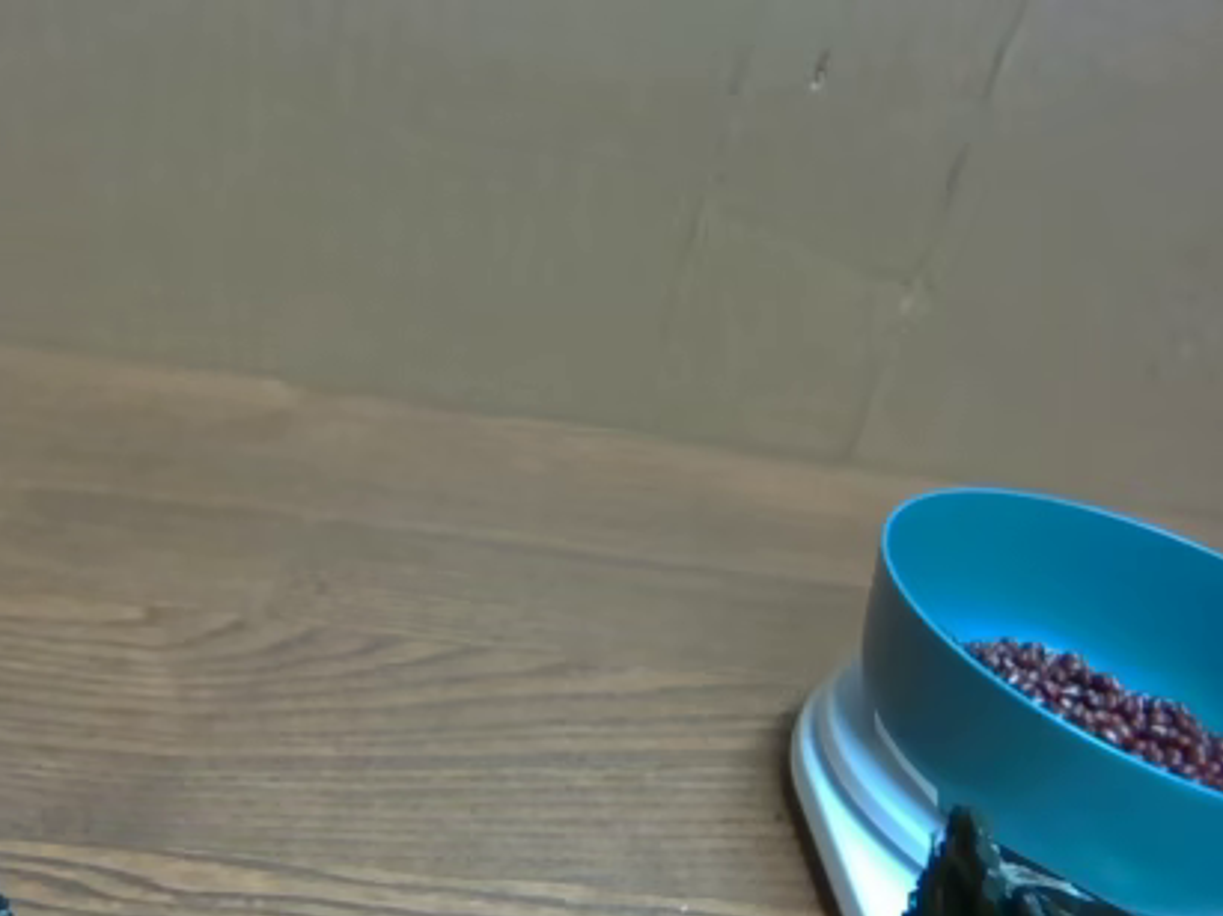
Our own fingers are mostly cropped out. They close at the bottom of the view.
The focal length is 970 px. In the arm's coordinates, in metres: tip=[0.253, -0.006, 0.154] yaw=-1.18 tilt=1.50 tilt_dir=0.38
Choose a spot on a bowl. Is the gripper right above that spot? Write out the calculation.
Bowl: pixel (1144, 715)
Going straight down, the gripper lands: below the image
Gap right in the image ≈ 0.268 m
Gap up in the image ≈ 0.205 m
Image right, in the arm's axes = (cos(yaw), sin(yaw)) = (cos(-1.18), sin(-1.18)) = (0.381, -0.925)
Image up, in the arm's axes = (-sin(yaw), cos(yaw)) = (0.925, 0.381)
Move = gap right × image right + gap up × image up = 0.268 × (0.381, -0.925) + 0.205 × (0.925, 0.381) = (0.292, -0.170) m
New position = tip + move = (0.253, -0.006) + (0.292, -0.170) = (0.545, -0.176) m
Distance to move = √(0.292² + (-0.170)²) = 0.338 m
Lined up (within 0.02 m)? 0.338 ≥ 0.02, so no
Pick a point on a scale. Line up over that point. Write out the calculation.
Scale: pixel (849, 801)
Going straight down, the gripper lands: below the image
Gap right in the image ≈ 0.153 m
Gap up in the image ≈ 0.170 m
Image right, in the arm's axes = (cos(yaw), sin(yaw)) = (cos(-1.18), sin(-1.18)) = (0.381, -0.925)
Image up, in the arm's axes = (-sin(yaw), cos(yaw)) = (0.925, 0.381)
Move = gap right × image right + gap up × image up = 0.153 × (0.381, -0.925) + 0.170 × (0.925, 0.381) = (0.216, -0.077) m
New position = tip + move = (0.253, -0.006) + (0.216, -0.077) = (0.469, -0.083) m
Distance to move = √(0.216² + (-0.077)²) = 0.229 m
Lined up before the move (within 0.02 m)? 0.229 ≥ 0.02, so no
